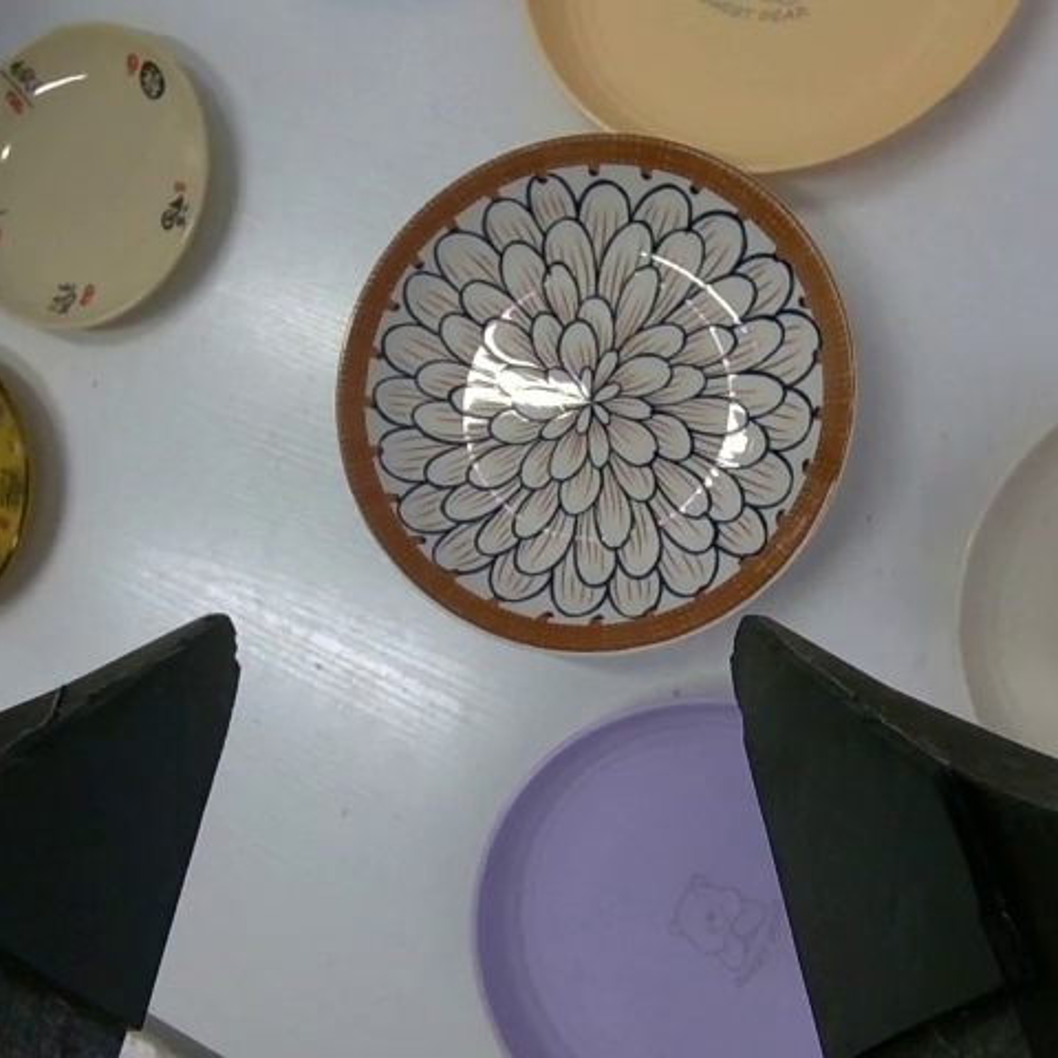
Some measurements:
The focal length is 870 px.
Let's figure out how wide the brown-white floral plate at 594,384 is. 20.3 centimetres
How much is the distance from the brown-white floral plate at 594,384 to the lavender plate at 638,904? 21.9 centimetres
